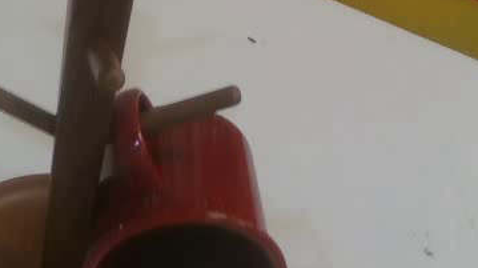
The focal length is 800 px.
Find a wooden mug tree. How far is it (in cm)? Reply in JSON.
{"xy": [5, 256], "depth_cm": 46.1}
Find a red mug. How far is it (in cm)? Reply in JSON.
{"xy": [184, 267], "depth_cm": 45.2}
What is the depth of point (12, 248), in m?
0.464
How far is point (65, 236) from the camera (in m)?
0.405
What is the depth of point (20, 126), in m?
0.548
